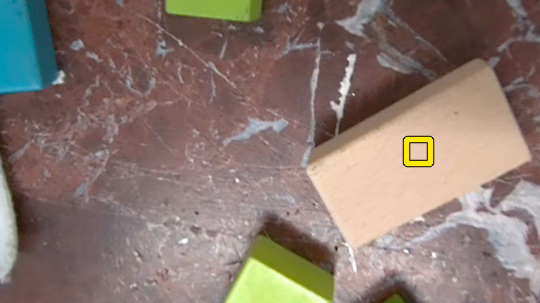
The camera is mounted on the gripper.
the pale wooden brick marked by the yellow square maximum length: 2 inches
